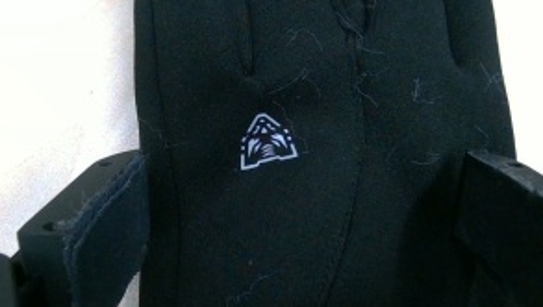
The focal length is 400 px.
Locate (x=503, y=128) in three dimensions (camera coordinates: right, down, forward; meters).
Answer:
(0.061, -0.007, 0.106)

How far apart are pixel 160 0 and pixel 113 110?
0.035 meters

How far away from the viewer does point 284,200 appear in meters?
0.096

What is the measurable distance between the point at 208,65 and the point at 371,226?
0.059 m

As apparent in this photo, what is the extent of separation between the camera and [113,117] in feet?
0.394

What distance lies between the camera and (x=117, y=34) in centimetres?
13.0

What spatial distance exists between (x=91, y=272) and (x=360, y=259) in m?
0.057

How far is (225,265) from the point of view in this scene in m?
0.092

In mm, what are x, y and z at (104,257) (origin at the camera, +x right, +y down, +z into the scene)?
(-30, 19, 71)

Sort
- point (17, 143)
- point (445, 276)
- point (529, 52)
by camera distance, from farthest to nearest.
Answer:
point (529, 52) → point (17, 143) → point (445, 276)

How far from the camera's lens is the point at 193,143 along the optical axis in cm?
10.1

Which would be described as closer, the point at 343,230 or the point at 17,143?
the point at 343,230

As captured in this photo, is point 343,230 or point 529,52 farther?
point 529,52

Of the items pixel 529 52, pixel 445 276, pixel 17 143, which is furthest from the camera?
pixel 529 52

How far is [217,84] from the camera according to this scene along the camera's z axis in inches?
4.17

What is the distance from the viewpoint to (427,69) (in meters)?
0.110

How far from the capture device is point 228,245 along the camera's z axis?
94 millimetres

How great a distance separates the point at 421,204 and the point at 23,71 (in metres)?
0.123

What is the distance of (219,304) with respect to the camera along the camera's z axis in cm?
9.0

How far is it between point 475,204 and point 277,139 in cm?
4.7

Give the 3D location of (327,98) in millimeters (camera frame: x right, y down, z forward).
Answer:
(14, -14, 104)

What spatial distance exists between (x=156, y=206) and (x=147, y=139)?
0.017 m
